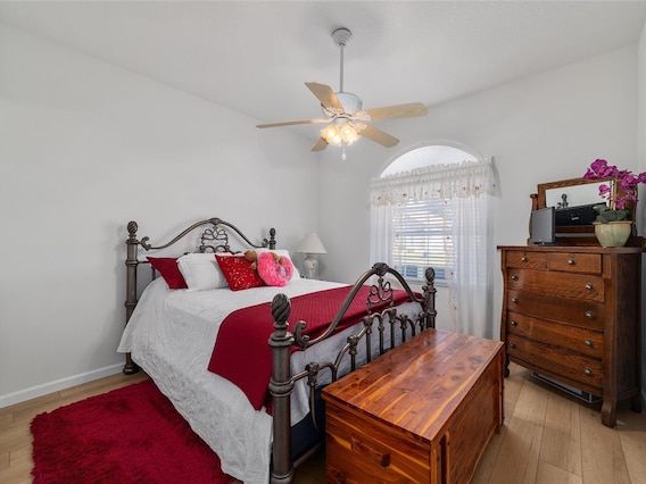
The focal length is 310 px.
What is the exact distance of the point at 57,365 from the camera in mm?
2515

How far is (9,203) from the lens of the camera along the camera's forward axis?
7.55ft

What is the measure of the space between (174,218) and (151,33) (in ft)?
5.03

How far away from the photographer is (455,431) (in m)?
1.25

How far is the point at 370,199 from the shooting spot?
12.9 ft

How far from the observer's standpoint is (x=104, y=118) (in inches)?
107

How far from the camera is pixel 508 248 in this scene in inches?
92.8

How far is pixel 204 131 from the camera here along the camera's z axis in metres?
3.35

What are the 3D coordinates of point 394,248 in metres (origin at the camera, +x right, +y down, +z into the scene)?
(0.86, 0.07, 3.71)

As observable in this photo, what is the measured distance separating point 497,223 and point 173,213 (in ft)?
10.4

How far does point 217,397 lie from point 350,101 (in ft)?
6.63

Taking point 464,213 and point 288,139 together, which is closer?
point 464,213

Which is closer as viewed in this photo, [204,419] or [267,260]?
[204,419]

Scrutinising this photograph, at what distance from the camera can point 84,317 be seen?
263 centimetres

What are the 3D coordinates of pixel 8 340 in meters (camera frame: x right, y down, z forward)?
(-2.22, 0.70, 2.33)

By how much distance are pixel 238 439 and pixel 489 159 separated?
10.1 ft

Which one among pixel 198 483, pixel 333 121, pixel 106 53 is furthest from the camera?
pixel 106 53

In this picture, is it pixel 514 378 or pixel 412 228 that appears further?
pixel 412 228

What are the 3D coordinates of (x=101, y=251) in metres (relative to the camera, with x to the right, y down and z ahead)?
(-1.84, 0.08, 2.70)

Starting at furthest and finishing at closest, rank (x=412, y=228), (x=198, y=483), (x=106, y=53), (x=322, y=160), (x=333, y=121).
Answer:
(x=322, y=160) → (x=412, y=228) → (x=106, y=53) → (x=333, y=121) → (x=198, y=483)

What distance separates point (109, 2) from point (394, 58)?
2020mm

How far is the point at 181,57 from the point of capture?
8.72 ft

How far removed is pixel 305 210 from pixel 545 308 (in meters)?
3.07
